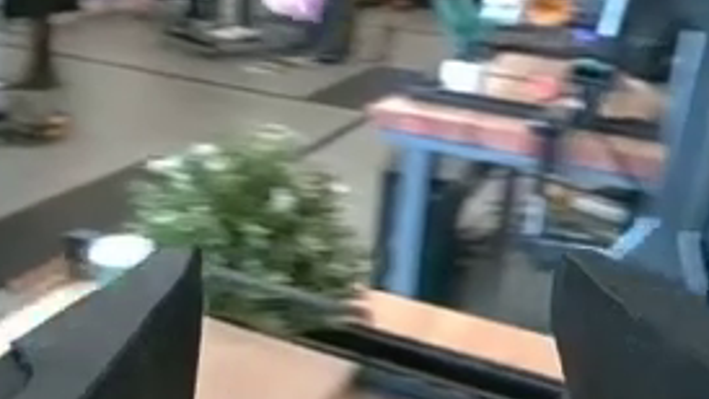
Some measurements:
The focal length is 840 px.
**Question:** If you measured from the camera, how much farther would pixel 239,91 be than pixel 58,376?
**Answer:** It's 16.5 feet deeper.

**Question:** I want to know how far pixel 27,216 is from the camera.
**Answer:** About 10.4 feet from the camera.

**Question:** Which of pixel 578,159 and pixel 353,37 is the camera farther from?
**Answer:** The farther one is pixel 353,37.

